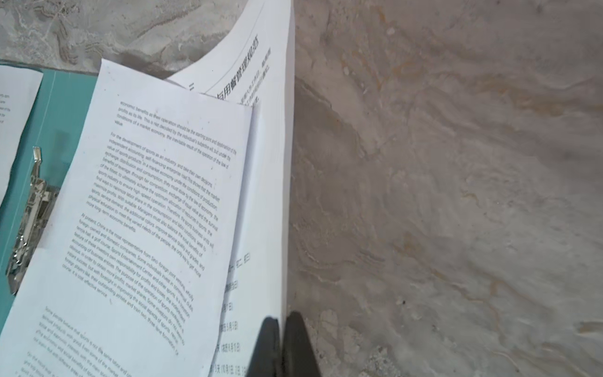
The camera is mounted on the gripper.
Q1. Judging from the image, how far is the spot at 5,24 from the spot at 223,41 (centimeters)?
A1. 27.8 centimeters

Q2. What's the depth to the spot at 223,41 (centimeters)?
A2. 25.3 centimeters

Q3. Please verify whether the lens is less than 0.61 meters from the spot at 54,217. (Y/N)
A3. Y

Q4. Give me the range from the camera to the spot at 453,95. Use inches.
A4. 8.6 inches

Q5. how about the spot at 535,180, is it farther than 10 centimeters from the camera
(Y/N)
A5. Y

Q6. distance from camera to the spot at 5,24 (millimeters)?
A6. 309 millimeters

